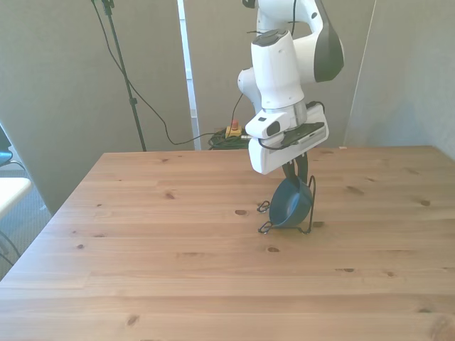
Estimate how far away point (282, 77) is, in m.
0.508
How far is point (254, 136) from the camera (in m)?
0.553
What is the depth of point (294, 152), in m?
0.603
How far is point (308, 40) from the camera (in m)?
0.559
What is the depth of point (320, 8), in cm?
60.2
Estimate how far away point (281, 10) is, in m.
0.674
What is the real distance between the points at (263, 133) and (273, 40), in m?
0.164
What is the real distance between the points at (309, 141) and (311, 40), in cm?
20.4
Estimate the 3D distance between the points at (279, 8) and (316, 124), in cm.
30.5
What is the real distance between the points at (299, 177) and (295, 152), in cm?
8.7
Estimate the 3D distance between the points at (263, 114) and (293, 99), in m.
0.069
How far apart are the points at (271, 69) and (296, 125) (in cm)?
12.0
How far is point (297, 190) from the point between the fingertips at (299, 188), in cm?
2.1
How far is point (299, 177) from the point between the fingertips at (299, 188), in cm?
2.6
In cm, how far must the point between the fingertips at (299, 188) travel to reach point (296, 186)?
2.7
